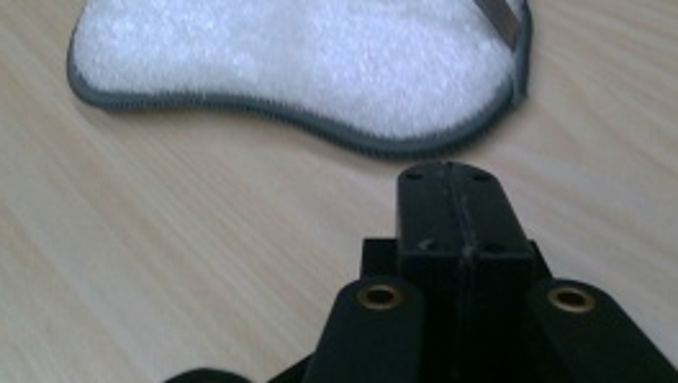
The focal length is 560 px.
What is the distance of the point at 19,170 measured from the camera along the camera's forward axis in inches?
7.90

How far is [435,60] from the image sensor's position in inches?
6.90

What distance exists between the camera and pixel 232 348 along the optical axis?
0.516 feet

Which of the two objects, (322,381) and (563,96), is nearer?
(322,381)

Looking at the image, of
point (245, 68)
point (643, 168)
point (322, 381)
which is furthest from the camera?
point (245, 68)

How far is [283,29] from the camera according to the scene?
0.190 m

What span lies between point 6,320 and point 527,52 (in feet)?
0.603

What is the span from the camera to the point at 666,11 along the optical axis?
19.1 cm

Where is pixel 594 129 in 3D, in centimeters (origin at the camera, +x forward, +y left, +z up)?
(17.2, -8.2, 2.0)

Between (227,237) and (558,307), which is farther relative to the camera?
(227,237)

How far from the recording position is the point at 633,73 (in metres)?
0.180

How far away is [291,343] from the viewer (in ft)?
0.510

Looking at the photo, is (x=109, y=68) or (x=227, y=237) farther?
(x=109, y=68)

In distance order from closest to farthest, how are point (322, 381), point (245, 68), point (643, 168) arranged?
point (322, 381)
point (643, 168)
point (245, 68)

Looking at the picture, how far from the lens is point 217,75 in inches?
7.50

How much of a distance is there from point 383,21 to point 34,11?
0.514 ft

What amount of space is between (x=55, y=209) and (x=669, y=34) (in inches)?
8.56

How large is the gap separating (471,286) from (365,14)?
0.134 m

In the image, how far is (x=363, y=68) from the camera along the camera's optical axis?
0.178 metres

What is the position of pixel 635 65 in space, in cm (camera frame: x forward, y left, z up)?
(18.2, -10.2, 4.3)

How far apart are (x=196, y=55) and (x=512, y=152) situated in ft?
0.365

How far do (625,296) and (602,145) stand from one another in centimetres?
4.9

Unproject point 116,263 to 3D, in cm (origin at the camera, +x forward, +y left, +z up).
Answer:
(17.6, 6.7, -2.2)
